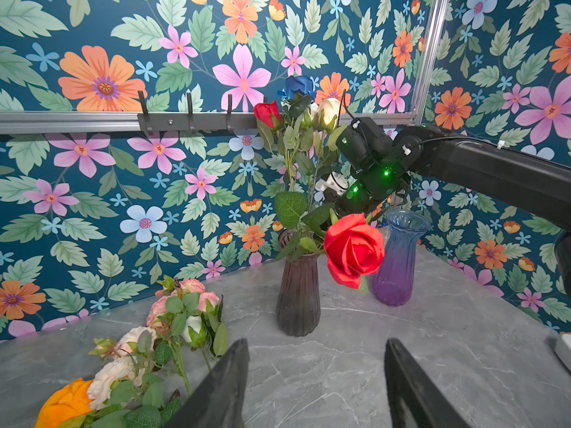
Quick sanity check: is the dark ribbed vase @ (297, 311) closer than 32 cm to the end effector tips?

no

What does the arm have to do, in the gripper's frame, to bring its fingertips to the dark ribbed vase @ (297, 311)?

5.0 cm to the left, 31.6 cm down, 31.0 cm forward

